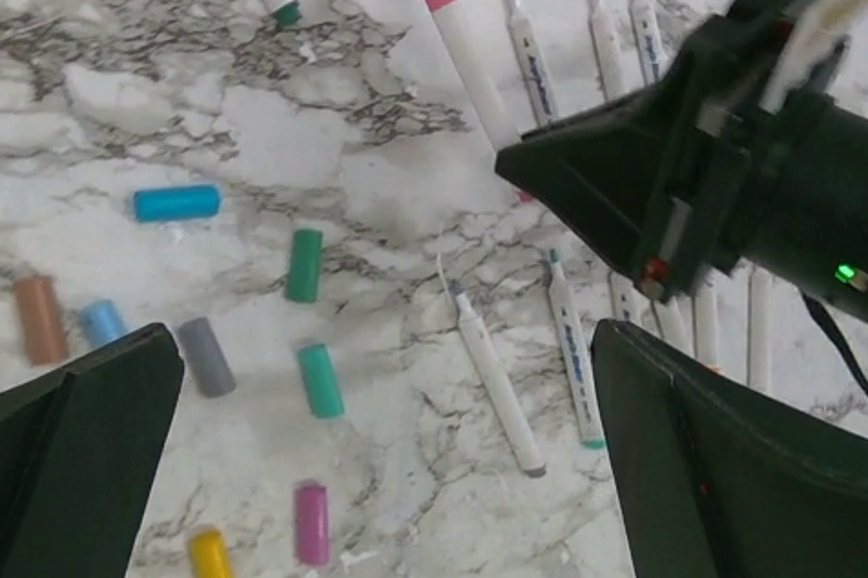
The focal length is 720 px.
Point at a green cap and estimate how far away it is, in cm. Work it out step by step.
Pixel: (321, 380)
Edges: (311, 344), (330, 419)
Apparent size = sqrt((330 - 311)**2 + (419 - 344)**2) = 77 px
True size ~ 3.3 cm
Depth = focal length * true size / apparent size = 720 * 3.3 / 77 = 30.9 cm
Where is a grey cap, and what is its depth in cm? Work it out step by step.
Pixel: (199, 343)
Edges: (189, 321), (221, 394)
Apparent size = sqrt((221 - 189)**2 + (394 - 321)**2) = 80 px
True size ~ 3.2 cm
Depth = focal length * true size / apparent size = 720 * 3.2 / 80 = 28.8 cm
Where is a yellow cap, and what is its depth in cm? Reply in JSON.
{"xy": [206, 547], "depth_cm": 27.3}
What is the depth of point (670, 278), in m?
0.247
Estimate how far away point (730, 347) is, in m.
0.473
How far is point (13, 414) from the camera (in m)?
0.093
